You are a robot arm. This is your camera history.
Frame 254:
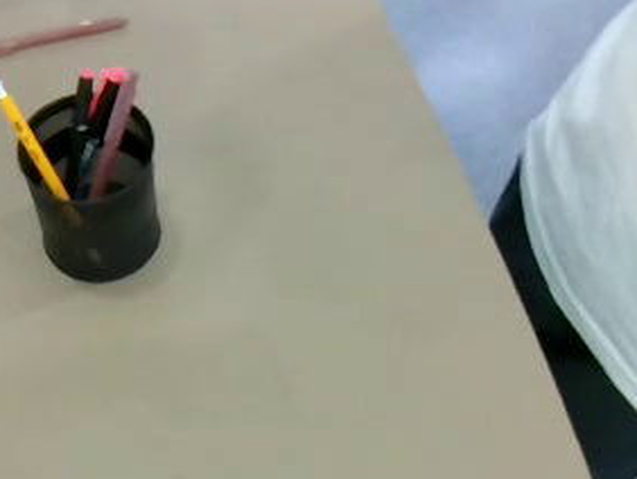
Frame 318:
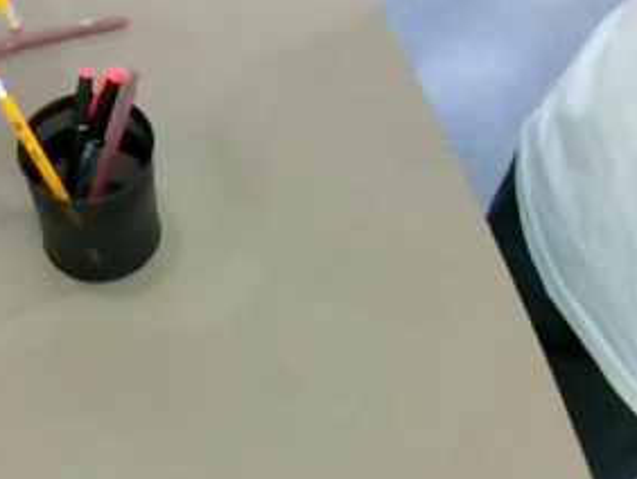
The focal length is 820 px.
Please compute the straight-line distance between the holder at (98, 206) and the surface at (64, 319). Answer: Approximately 9.8 centimeters.
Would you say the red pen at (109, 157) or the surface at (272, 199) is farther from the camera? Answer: The surface at (272, 199).
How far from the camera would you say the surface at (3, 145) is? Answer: Approximately 58.5 centimeters.
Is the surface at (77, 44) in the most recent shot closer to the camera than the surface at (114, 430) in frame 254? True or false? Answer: False.
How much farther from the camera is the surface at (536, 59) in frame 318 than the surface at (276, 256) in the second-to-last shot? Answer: 151.4 centimeters.
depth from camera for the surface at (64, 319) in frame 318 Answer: Approximately 51.8 centimeters.
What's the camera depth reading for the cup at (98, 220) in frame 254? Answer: Approximately 47.8 centimeters.
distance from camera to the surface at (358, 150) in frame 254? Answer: Approximately 62.2 centimeters.
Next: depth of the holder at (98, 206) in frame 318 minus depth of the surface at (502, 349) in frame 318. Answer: Approximately -8.8 centimeters.
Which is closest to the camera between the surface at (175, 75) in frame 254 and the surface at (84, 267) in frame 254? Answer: The surface at (84, 267) in frame 254.
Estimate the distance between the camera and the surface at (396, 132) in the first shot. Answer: Approximately 63.6 centimeters.
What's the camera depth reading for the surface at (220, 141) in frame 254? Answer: Approximately 61.0 centimeters.
